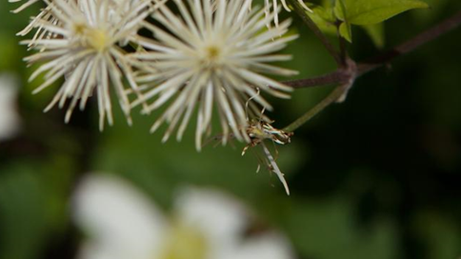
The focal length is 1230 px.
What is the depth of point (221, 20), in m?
0.184
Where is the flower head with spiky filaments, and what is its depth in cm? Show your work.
Position in the image: (211, 62)
Opposite edges: (154, 129), (257, 9)
Apparent size = sqrt((257 - 154)^2 + (129 - 9)^2) = 158 px
Actual size: about 2.3 cm
Depth = focal length * actual size / apparent size = 1230 * 2.3 / 158 = 17.9 cm
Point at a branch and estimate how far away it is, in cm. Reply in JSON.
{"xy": [405, 46], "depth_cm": 20.4}
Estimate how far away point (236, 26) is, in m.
0.182
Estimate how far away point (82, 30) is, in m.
0.187
